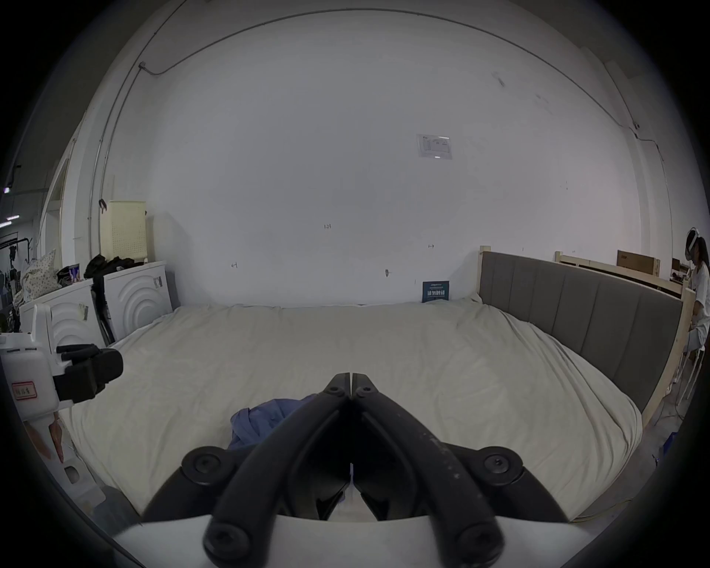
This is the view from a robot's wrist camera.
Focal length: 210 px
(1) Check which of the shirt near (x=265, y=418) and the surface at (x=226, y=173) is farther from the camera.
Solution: surface at (x=226, y=173)
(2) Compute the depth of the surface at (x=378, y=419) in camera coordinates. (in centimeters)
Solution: 6.8
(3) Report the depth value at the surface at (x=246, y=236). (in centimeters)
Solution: 119.1
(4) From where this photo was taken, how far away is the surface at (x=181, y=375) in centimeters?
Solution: 47.2
